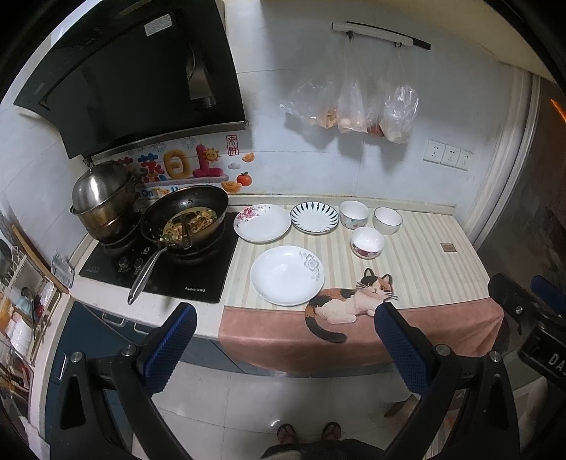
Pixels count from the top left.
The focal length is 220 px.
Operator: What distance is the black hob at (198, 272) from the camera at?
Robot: 25.2 in or so.
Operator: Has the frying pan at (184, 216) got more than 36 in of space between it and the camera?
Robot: Nope.
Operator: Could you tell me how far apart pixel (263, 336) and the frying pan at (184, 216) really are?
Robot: ~19.0 in
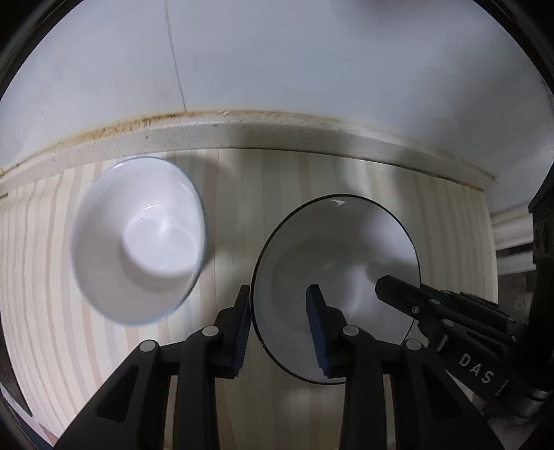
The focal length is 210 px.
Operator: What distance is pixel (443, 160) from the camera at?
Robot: 9.7 in or so.
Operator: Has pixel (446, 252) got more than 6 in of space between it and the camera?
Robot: Yep.
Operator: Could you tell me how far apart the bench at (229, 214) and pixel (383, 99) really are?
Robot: ~7.7 in
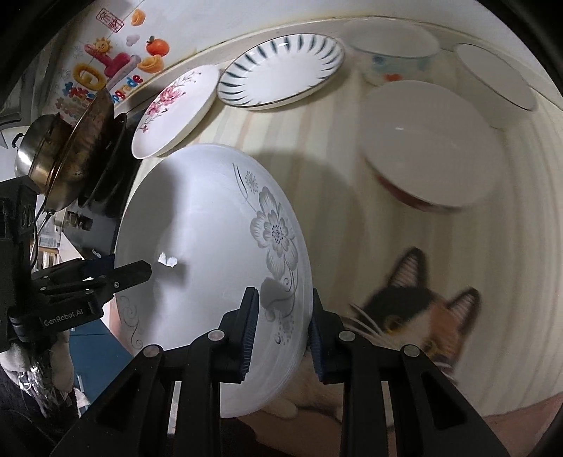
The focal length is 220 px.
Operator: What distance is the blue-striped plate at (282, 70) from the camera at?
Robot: 9.6 in or so.
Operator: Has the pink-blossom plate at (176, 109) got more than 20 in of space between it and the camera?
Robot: Nope.
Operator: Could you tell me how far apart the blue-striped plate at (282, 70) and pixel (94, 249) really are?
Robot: ~19.6 in
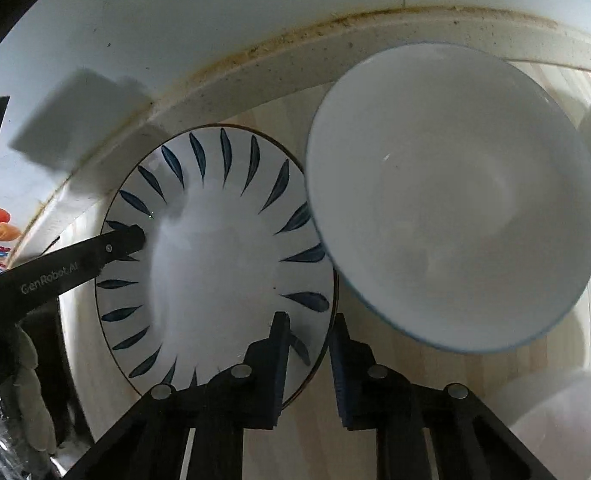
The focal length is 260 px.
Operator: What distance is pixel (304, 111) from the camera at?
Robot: 5.8 in or so.
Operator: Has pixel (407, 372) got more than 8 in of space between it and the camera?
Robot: Nope.
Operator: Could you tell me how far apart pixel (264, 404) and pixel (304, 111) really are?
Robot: ~5.9 in
